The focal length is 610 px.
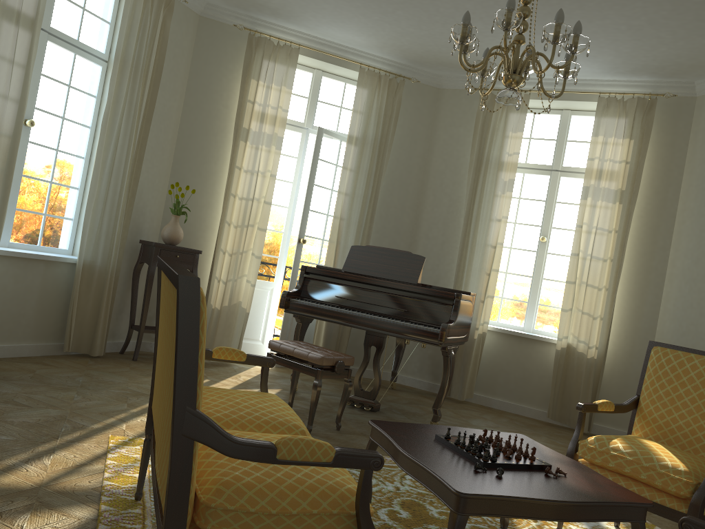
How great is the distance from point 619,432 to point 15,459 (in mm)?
5344

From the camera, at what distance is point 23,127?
5060 mm

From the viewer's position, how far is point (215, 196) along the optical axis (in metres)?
6.41

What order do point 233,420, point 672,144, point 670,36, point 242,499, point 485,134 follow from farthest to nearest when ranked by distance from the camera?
point 485,134, point 672,144, point 670,36, point 233,420, point 242,499

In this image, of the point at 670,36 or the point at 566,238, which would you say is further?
the point at 566,238

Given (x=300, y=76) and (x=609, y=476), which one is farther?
(x=300, y=76)

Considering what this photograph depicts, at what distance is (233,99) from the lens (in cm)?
643

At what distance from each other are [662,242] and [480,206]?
6.05 ft

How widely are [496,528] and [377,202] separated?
13.8 ft

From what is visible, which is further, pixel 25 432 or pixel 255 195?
pixel 255 195

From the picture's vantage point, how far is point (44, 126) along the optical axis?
526cm

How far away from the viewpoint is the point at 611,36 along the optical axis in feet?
17.5

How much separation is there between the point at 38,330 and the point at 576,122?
582 centimetres

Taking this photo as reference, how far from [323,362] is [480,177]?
339 centimetres

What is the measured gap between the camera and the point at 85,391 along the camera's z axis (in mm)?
4339

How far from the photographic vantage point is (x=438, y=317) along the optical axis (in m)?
4.94

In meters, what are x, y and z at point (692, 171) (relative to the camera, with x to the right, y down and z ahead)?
(3.31, -0.90, 5.95)

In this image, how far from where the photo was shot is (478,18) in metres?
5.46

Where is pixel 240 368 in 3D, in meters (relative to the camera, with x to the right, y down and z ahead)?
(-1.14, 1.07, 6.24)

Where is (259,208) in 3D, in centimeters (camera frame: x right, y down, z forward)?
(-99, -59, 646)

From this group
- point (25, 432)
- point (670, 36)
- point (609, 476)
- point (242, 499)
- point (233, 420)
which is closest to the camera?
point (242, 499)

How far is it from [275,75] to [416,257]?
104 inches

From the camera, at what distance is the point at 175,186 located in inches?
230
